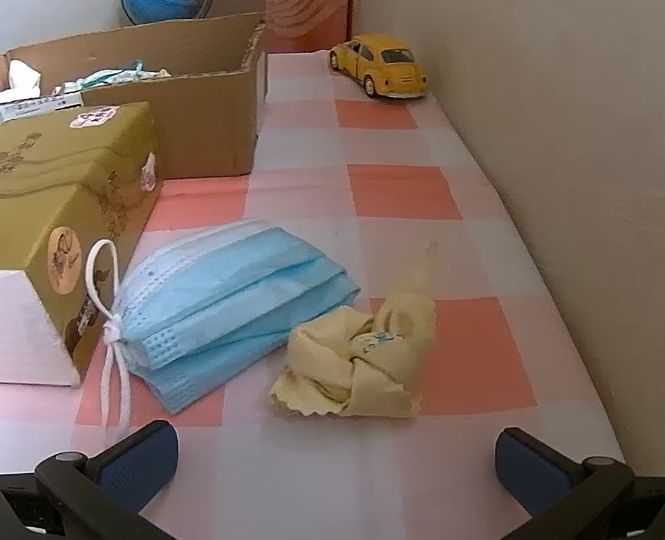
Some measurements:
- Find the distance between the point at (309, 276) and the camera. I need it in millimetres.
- It's about 178 mm away.
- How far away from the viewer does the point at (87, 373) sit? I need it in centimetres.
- I'd estimate 16.9 cm.
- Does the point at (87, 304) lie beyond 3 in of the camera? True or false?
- true
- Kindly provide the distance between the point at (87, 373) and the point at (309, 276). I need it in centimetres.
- The distance is about 9.3 cm.
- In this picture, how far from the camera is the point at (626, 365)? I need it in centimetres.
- Roughly 16.1 cm.
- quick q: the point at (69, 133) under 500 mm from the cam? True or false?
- true
